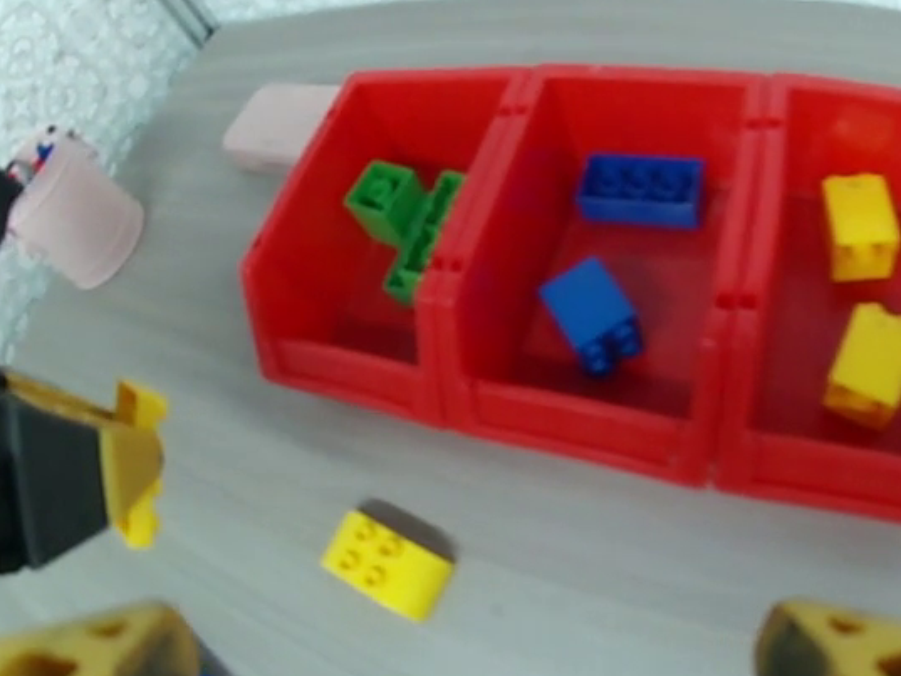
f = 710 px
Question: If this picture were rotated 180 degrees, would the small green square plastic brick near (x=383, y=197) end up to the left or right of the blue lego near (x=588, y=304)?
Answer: right

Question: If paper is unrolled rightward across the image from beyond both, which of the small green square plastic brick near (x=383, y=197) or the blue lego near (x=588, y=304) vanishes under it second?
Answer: the blue lego

